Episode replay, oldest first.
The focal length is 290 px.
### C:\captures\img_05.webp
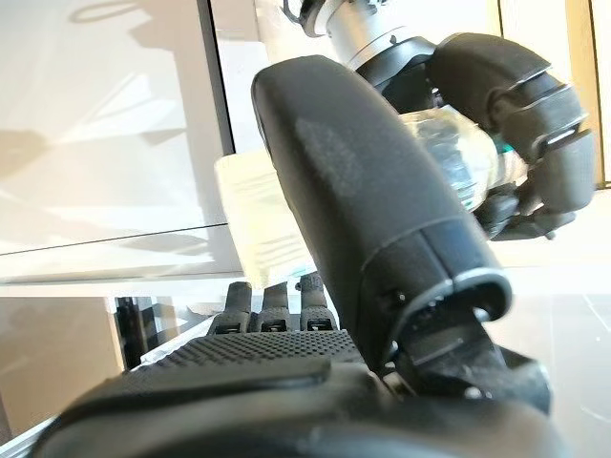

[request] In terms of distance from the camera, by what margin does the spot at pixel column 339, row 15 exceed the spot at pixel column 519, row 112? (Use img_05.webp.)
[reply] About 0.074 m.
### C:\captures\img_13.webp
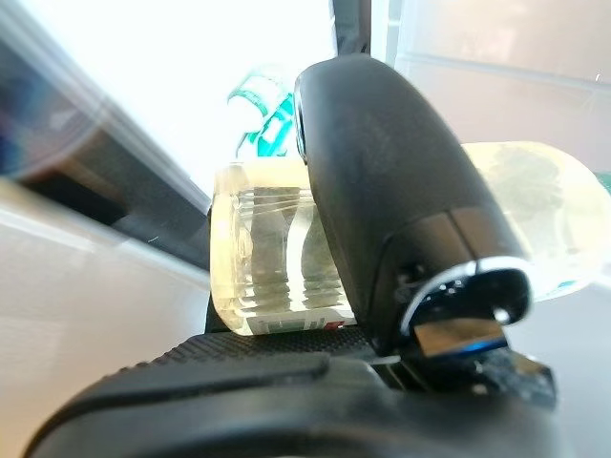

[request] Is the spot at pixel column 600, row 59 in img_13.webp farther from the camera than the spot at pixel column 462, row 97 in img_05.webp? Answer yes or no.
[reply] Yes.
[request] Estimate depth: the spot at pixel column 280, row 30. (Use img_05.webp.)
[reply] About 0.283 m.
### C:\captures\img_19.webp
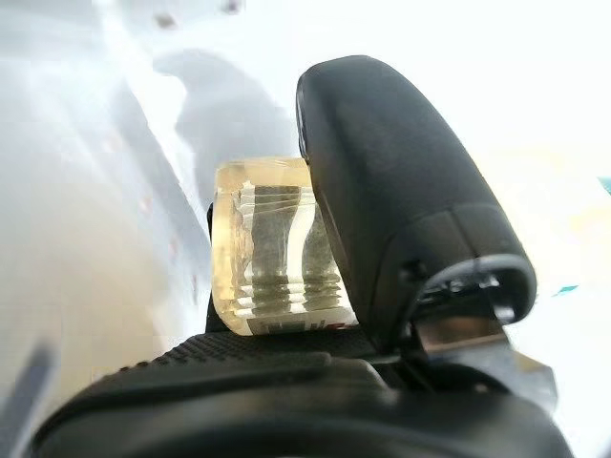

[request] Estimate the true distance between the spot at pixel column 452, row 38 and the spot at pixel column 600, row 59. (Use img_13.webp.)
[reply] About 0.159 m.
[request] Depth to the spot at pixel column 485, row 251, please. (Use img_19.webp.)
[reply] About 0.043 m.
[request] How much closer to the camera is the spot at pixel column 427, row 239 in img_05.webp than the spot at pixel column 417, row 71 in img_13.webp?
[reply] 0.400 m.
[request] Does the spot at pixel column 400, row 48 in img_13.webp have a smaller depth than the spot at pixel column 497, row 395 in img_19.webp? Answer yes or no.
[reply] No.
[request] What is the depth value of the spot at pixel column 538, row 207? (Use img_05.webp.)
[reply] About 0.142 m.
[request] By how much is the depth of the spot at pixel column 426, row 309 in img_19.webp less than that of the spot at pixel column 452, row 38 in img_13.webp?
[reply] 0.330 m.
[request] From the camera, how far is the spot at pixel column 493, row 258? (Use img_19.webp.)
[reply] About 0.043 m.
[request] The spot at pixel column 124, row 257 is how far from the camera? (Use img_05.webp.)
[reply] About 0.393 m.
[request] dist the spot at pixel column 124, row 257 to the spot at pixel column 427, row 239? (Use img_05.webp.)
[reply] About 0.431 m.
